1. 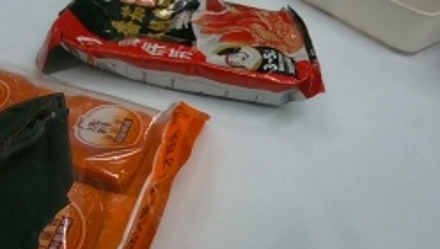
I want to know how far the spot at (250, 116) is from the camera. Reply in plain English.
Somewhere near 282 millimeters.
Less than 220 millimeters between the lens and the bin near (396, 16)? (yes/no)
No
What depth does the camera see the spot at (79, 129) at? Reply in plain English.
Looks like 205 millimeters.
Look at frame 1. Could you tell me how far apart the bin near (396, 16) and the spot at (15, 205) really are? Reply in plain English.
Approximately 413 millimeters.
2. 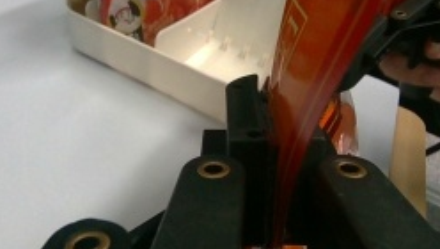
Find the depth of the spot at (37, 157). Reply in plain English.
I'd say 293 millimeters.
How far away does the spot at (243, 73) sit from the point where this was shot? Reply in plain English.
The spot at (243, 73) sits about 432 millimeters away.
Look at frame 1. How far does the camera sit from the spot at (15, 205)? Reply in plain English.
Depth: 66 millimeters.
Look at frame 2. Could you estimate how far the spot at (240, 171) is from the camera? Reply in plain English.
Roughly 72 millimeters.
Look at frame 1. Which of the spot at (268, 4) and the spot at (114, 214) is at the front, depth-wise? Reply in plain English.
The spot at (114, 214), by the look of it.
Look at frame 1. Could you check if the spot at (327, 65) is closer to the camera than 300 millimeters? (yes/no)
No
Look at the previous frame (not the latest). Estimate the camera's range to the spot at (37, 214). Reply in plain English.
Depth: 72 millimeters.
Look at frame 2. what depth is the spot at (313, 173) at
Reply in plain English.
Roughly 77 millimeters.
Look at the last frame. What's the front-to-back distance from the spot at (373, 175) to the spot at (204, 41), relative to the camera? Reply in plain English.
Approximately 375 millimeters.
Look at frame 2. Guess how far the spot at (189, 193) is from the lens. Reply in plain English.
Roughly 67 millimeters from the viewpoint.
